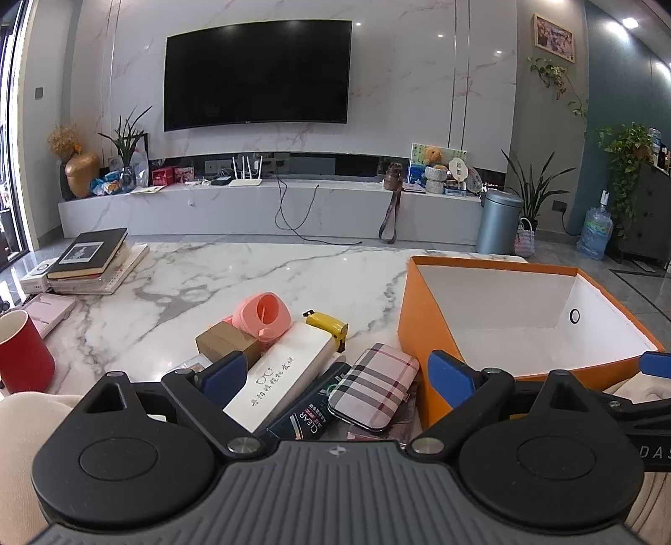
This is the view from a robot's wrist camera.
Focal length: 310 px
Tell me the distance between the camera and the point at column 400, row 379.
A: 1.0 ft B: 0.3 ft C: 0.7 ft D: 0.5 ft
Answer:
A
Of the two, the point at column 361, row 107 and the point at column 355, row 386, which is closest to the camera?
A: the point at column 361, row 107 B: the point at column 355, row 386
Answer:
B
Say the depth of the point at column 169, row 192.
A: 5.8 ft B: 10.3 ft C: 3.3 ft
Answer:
A
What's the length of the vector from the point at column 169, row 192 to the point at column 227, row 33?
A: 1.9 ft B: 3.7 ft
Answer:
B
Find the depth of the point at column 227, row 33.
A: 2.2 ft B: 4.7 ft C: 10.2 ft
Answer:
B
